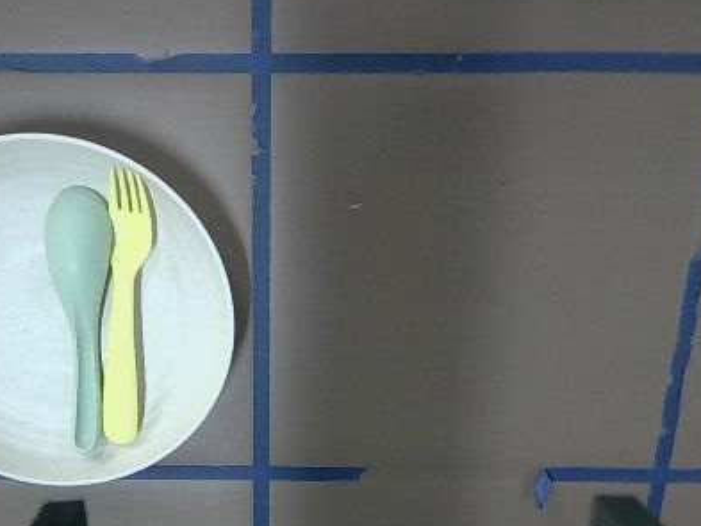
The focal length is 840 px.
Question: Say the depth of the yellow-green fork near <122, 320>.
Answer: approximately 44.5 cm

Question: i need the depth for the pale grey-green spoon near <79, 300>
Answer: approximately 43.7 cm

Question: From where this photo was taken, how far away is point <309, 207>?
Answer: approximately 45.1 cm

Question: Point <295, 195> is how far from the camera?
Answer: approximately 45.0 cm

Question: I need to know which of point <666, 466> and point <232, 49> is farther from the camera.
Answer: point <666, 466>

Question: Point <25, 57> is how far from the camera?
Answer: approximately 42.1 cm

